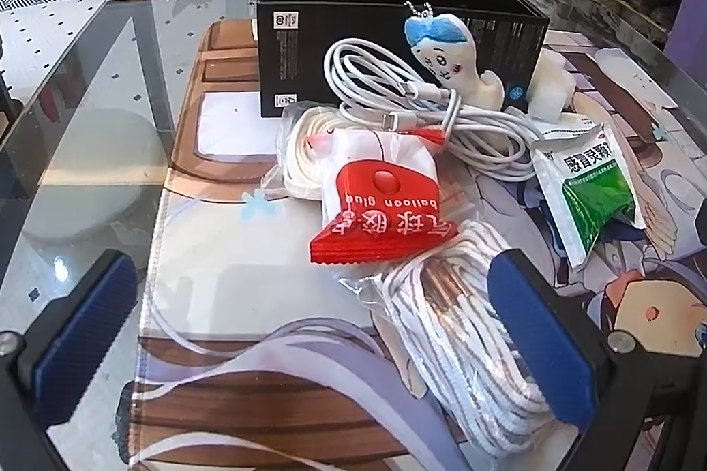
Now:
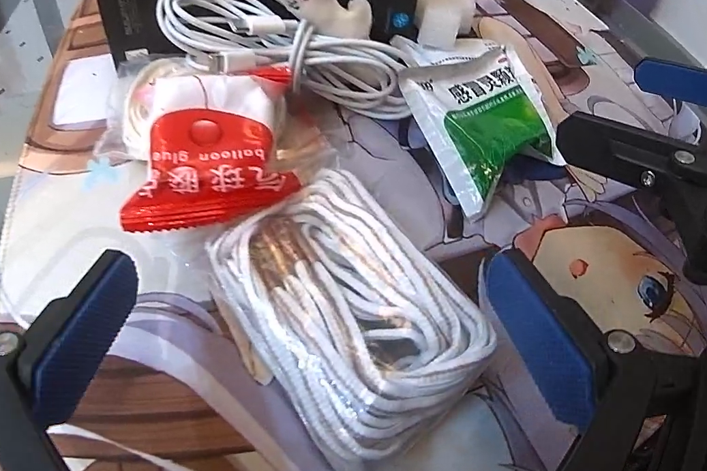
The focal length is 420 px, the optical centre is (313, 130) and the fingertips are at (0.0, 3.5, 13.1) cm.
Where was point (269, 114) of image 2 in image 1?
[433, 171]
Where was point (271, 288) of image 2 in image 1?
[440, 316]
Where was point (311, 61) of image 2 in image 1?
[458, 127]
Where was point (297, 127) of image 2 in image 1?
[442, 183]
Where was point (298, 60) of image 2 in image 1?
[449, 125]
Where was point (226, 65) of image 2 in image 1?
[395, 124]
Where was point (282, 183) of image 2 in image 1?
[448, 230]
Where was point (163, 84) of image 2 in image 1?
[342, 134]
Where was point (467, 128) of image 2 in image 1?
[578, 194]
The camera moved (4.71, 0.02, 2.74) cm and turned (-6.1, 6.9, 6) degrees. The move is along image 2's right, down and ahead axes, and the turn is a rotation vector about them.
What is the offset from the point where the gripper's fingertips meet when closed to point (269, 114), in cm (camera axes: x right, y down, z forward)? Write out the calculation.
In image 1: (433, 171)
Lens distortion: small
With the camera's turn undone = (433, 171) rotated by (6.1, -6.9, -6) degrees = (381, 116)
Parallax in x = 381 - 269 = 112 px
Pixels from centre = 381 - 313 = 68 px
Depth = (focal length * move right - pixels from centre * move ahead) / parallax = (420 * 4.71 - 68 * 2.74) / 112 = (1978.2 - 186.32) / 112 = 1791.88 / 112 = 16.0 cm
Right of the camera = (x - centre x) * depth / focal length = (269 - 313) * 16.0 / 420 = -1.7 cm
Down from the camera = (y - centre y) * depth / focal length = (114 - 130) * 16.0 / 420 = -0.6 cm
Offset = (right, down, depth) - fingertips = (-1.7, -0.6, 16.0) - (0.0, 3.5, 13.1) = (-1.7, -4.1, 2.9) cm
Between the fingers? no
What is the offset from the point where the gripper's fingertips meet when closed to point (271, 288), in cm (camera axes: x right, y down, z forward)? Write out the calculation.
In image 1: (440, 316)
Lens distortion: too large to triangulate
Depth by eye ≈ 12.0 cm
Right of the camera ≈ -1.3 cm
Down from the camera ≈ 4.8 cm
Offset = (right, down, depth) - fingertips = (-1.3, 4.8, 12.0) - (0.0, 3.5, 13.1) = (-1.3, 1.3, -1.1) cm
Between the fingers? yes
